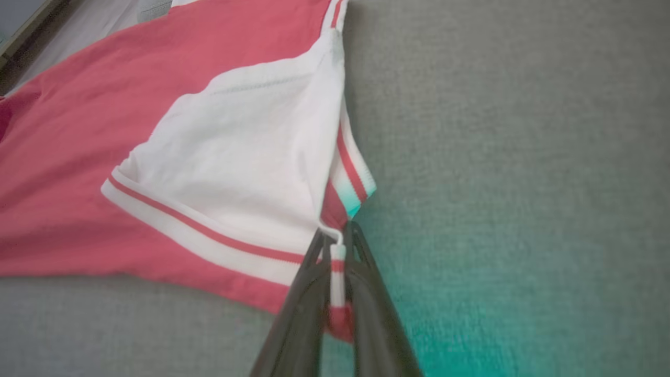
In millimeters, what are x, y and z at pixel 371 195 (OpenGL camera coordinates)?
(17, 6, -117)

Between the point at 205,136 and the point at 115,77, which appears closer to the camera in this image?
the point at 205,136

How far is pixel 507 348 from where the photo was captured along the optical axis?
0.289ft

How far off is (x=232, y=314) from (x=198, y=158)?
0.082 meters

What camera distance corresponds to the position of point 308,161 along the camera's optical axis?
4.66 inches

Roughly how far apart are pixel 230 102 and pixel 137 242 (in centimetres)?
9.3

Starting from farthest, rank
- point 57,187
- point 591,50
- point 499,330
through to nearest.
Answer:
1. point 57,187
2. point 591,50
3. point 499,330

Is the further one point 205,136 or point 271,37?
point 271,37

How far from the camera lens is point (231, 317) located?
4.52 inches

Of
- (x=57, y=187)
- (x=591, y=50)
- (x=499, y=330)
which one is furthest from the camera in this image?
(x=57, y=187)

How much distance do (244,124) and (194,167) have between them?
0.035 m

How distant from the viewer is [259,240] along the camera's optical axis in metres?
0.118

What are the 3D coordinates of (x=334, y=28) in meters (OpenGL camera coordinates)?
(-0.001, 0.108, -0.152)

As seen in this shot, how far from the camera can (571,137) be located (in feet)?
0.348

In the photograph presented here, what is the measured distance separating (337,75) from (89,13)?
283.1 centimetres

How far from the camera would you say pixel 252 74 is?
0.148 metres

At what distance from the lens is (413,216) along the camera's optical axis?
110mm

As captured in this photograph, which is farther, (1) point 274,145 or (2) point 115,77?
(2) point 115,77

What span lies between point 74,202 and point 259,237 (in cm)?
14.2

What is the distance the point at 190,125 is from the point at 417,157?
12.2 cm

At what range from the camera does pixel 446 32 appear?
0.145m

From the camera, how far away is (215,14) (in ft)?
0.687

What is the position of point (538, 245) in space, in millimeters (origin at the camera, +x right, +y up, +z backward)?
(77, -14, -96)
